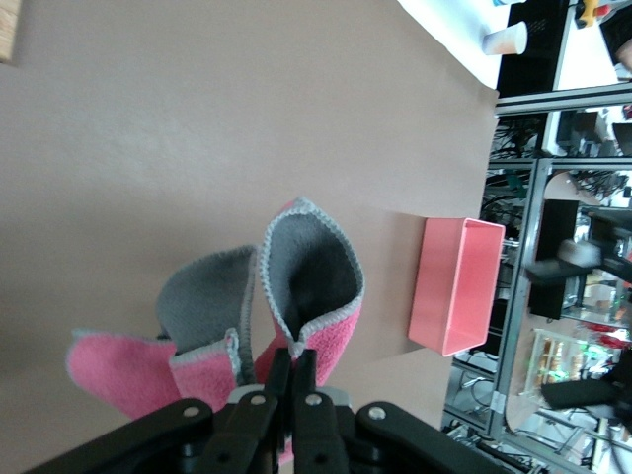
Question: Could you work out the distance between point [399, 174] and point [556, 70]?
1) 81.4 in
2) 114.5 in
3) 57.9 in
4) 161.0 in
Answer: 3) 57.9 in

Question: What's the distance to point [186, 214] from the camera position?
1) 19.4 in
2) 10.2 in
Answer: 1) 19.4 in

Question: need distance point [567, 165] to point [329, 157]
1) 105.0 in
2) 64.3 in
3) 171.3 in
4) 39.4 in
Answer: 2) 64.3 in

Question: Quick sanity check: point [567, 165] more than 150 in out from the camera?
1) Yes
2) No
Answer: 2) No

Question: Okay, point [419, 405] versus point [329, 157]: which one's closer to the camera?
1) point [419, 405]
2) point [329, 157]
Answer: 2) point [329, 157]

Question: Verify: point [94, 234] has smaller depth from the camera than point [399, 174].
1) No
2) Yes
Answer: 2) Yes

